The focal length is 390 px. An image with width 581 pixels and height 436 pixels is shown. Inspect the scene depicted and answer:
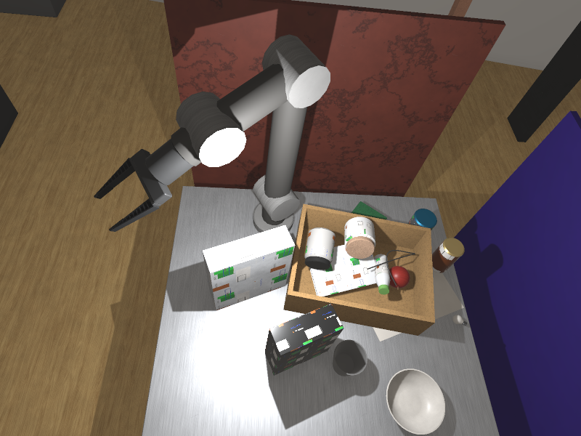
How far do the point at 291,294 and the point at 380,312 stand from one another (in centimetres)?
24.0

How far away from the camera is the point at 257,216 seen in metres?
1.260

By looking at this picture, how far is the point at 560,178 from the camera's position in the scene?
1.121m

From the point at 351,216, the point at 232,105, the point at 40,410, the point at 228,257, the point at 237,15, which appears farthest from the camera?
the point at 40,410

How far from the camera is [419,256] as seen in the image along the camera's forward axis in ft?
3.998

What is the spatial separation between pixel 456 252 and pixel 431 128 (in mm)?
491

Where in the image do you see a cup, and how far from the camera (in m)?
(349,358), 1.079 m

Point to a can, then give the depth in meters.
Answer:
(447, 254), 1.169 meters

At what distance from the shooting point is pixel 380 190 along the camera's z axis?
1.721m

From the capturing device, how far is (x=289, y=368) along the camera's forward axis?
1.043 metres

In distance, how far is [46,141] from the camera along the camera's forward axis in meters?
2.145

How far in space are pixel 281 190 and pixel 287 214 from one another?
0.379 feet

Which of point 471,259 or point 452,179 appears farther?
point 452,179

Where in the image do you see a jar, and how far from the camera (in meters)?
(319, 248), 1.103 meters

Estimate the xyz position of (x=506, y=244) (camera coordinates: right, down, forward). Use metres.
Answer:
(0.744, 0.091, 1.345)

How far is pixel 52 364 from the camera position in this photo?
5.088 ft

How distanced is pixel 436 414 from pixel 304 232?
24.80 inches

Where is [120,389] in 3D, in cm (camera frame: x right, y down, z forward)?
(-66.6, 67.2, 152.7)

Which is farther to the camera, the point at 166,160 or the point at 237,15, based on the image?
the point at 237,15

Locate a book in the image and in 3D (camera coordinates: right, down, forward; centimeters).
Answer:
(343,273), at (16.0, 16.6, 116.8)

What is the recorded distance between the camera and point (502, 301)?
135.5 cm
